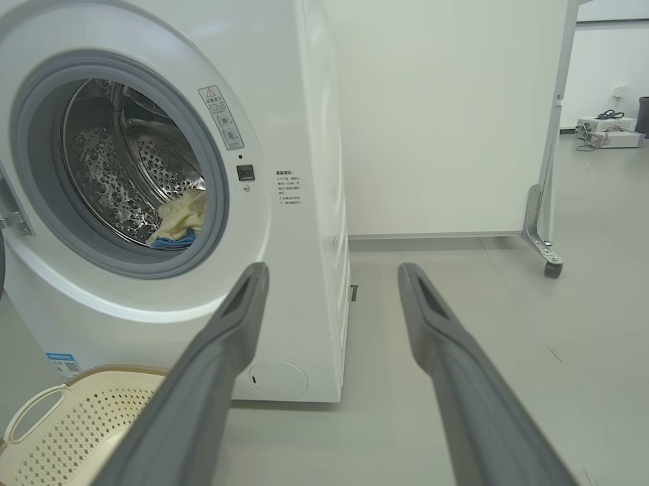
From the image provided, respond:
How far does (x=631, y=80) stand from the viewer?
3138mm

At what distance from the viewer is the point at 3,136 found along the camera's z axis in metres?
0.474

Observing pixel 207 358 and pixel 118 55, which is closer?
pixel 207 358

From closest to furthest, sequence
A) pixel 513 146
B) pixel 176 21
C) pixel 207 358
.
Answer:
pixel 207 358 → pixel 176 21 → pixel 513 146

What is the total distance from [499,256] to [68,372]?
1.245 metres

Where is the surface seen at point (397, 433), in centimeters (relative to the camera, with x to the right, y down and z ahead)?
(13.4, 34.9, 58.1)

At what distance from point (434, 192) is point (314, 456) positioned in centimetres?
84.1

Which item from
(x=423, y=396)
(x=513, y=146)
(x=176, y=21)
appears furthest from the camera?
(x=513, y=146)

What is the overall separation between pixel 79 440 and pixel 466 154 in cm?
117.0

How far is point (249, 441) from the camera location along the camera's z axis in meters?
0.593

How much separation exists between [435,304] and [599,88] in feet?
14.187

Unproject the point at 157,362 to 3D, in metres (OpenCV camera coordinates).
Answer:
(-0.321, 0.230, 0.614)

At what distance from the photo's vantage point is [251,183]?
470 millimetres

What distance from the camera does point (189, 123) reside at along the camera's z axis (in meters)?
0.445

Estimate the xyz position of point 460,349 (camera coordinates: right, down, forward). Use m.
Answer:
(0.033, 0.026, 0.080)

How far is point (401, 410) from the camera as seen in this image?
2.054 feet

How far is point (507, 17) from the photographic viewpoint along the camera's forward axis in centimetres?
88.3

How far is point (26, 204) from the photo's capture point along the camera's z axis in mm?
521

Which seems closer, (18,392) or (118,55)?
(118,55)

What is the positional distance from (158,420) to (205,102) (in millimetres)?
452

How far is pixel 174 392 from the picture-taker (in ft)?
0.207

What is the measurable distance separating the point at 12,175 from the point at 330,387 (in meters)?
0.630

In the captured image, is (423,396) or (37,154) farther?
(423,396)
